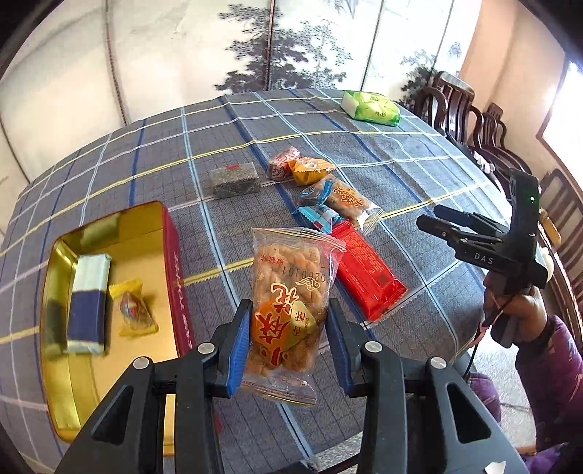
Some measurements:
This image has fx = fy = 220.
**Question:** If the red pack had been mistakenly moved to exactly where the grey block at (235, 180) is, which way would it need to go back in the image, right or left? Return JSON.
**Answer:** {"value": "right"}

**Question:** If the arm is centered on the red pack and needs to be centered on the grey block at (235, 180), does it move right or left in the camera view? Return JSON.
**Answer:** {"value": "left"}

**Question:** After rotating the image 180 degrees, would the grey block at (235, 180) be shown higher than the red pack? Return JSON.
**Answer:** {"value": "no"}

